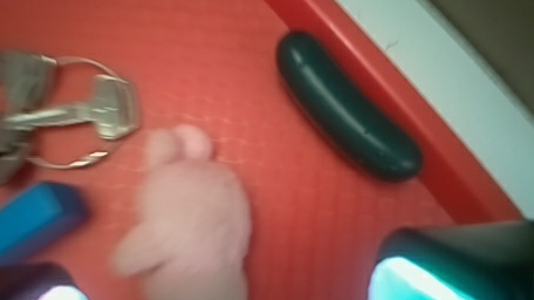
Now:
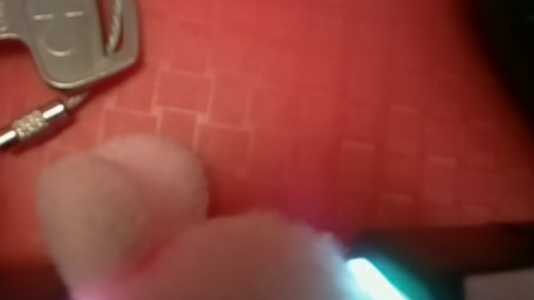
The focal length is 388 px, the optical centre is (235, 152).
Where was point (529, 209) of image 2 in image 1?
[342, 170]
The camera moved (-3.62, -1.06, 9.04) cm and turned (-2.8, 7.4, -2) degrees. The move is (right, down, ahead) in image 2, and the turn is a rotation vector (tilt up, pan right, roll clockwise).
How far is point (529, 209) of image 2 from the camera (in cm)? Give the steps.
In image 1: (342, 170)
Lens distortion: too large to triangulate
Depth: about 7.4 cm
